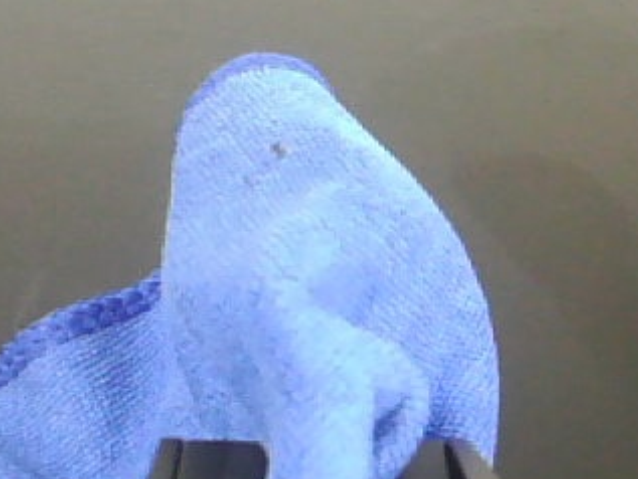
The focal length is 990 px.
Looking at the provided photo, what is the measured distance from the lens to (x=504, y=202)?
19.99 inches

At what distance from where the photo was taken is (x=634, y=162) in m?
0.55

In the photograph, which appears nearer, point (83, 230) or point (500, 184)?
point (83, 230)

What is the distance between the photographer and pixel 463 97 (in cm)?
57.3

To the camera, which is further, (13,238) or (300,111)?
(13,238)

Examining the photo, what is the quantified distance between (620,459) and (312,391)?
1.059 feet

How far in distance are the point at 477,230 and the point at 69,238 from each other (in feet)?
0.64

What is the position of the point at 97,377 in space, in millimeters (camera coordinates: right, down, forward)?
(-38, 23, 169)

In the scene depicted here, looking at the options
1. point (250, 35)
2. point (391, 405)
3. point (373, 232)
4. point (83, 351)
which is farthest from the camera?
point (250, 35)

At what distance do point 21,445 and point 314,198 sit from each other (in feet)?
0.22

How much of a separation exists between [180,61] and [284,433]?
1.570ft

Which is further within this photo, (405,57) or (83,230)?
(405,57)

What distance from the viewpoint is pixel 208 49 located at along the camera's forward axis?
1.885ft

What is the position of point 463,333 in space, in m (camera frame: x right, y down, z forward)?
(0.020, 0.013, 0.138)

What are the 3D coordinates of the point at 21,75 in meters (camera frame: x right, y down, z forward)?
(-0.159, -0.087, 0.532)

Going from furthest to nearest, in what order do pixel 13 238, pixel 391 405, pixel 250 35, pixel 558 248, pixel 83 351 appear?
pixel 250 35 > pixel 558 248 > pixel 13 238 > pixel 83 351 > pixel 391 405

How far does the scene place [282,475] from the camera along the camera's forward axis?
0.333 ft

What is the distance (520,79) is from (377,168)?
1.550 ft

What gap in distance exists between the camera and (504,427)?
0.40 m

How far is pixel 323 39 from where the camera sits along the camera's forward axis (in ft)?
1.97

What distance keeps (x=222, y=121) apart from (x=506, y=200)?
0.38 meters

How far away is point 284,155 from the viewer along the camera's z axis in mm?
141

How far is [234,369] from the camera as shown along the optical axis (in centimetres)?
12.3
